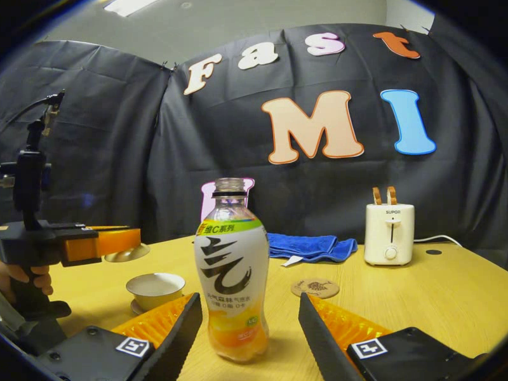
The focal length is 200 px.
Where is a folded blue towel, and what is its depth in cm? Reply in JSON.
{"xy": [310, 246], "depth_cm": 61.8}
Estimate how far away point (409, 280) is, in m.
0.311
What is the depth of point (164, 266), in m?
0.566
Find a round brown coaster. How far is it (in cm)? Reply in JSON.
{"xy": [315, 287], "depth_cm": 36.1}
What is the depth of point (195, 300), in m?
0.135
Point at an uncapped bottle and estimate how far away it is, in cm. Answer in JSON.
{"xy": [232, 274], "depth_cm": 14.1}
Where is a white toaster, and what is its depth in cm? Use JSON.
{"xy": [389, 233], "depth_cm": 40.3}
